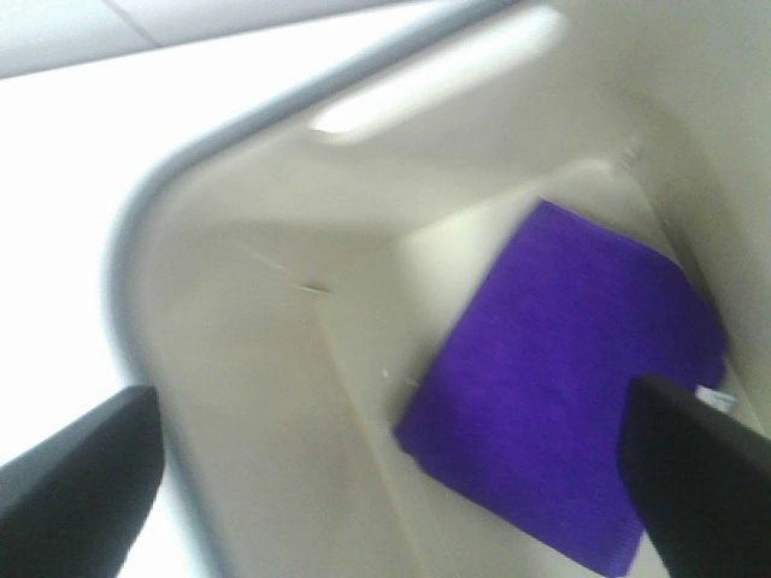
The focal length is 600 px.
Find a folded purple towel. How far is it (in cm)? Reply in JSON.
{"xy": [565, 385], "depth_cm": 33.2}
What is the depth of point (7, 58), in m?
0.394
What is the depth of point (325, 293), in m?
0.360
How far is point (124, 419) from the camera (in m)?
0.104
